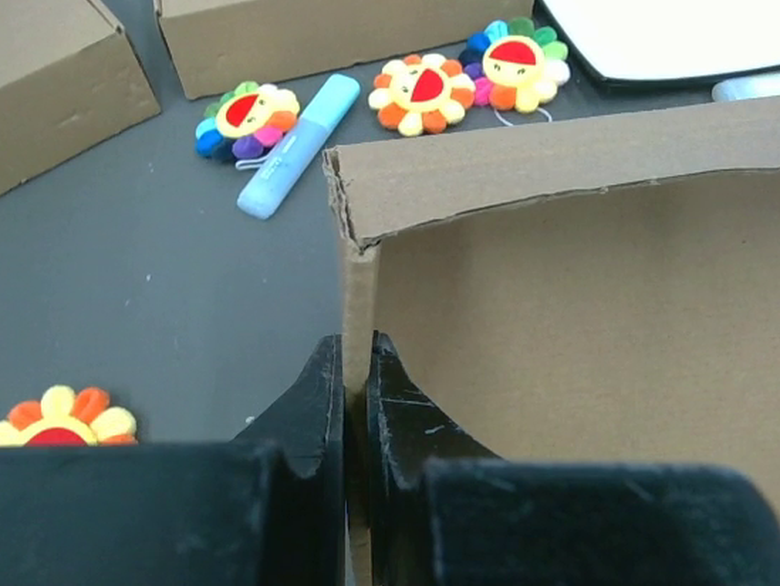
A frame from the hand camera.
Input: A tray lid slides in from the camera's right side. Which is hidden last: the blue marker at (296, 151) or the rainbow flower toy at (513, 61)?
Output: the blue marker
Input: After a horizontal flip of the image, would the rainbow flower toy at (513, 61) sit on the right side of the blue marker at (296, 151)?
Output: no
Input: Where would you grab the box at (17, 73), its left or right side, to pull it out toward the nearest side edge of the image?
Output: left
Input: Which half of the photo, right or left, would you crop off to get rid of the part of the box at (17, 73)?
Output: left
